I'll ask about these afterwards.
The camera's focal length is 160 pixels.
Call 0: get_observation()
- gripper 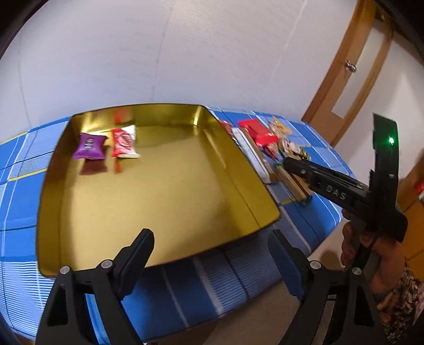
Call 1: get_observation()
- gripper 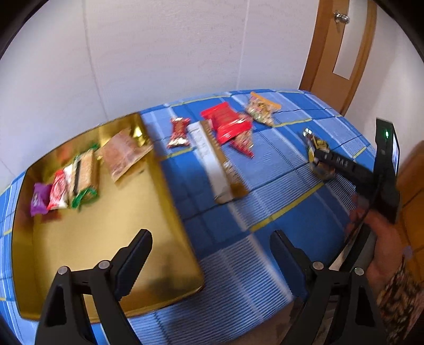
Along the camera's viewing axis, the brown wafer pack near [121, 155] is 21.3 centimetres out.
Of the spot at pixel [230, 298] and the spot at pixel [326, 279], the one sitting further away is the spot at pixel [230, 298].
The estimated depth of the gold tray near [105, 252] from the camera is 16.0 centimetres.
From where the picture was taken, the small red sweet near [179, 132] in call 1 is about 26.4 centimetres away.
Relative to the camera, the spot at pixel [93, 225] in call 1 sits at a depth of 17.8 centimetres.
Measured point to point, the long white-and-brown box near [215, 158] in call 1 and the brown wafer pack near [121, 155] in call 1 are 14.0 centimetres apart.
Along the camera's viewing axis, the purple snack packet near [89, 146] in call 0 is 19.8 centimetres out.
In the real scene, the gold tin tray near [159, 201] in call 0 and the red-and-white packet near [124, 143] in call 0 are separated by 12.2 centimetres, point to point.
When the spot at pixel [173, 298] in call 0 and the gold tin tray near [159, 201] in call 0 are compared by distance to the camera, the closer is the spot at pixel [173, 298] in call 0.
